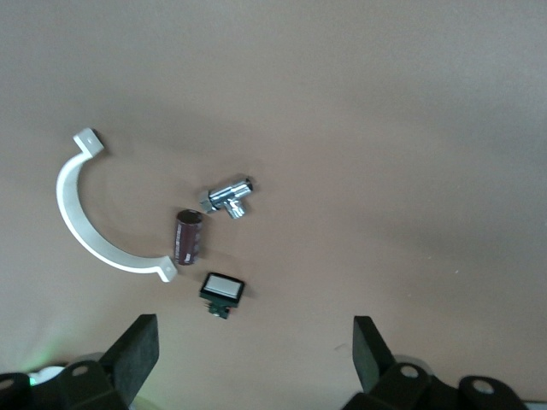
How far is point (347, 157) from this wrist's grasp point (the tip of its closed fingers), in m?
0.214

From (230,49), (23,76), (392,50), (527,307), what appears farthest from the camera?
(527,307)

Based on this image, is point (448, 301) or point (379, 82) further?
point (448, 301)

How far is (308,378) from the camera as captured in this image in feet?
1.610

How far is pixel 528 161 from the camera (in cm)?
30.2

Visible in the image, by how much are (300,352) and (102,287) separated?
29.8 cm

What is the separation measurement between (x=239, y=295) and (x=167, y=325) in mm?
153

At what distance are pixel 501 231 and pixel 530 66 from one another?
0.158 metres

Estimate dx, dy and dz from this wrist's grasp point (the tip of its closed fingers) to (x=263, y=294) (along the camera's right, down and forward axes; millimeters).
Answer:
(-6, 48, 264)

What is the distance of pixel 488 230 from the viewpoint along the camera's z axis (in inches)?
13.36

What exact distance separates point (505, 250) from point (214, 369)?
43.2 cm

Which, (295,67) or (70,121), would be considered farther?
(70,121)

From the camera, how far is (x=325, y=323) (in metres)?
0.434

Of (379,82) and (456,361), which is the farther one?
(456,361)

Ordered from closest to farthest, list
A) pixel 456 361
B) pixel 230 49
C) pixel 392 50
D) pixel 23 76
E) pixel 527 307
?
pixel 392 50 < pixel 230 49 < pixel 23 76 < pixel 527 307 < pixel 456 361

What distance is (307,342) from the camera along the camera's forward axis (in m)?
0.456

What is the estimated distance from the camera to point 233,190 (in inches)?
13.50

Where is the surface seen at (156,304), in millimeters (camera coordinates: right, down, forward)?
(-170, 136, 469)

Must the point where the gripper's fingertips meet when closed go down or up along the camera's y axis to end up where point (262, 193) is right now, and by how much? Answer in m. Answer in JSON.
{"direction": "up", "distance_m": 0.079}

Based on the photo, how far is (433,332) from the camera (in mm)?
414

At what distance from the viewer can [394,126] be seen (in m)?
0.307

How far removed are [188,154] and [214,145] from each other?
0.032 meters

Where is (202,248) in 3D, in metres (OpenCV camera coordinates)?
(-0.091, 0.049, 0.409)

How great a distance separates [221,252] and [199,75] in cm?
20.3

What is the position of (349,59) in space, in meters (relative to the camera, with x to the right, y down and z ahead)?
(0.064, -0.130, 0.287)

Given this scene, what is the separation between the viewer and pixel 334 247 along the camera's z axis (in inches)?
14.87

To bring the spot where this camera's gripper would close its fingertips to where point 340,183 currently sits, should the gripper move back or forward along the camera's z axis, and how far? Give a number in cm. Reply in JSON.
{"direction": "forward", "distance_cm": 17.7}
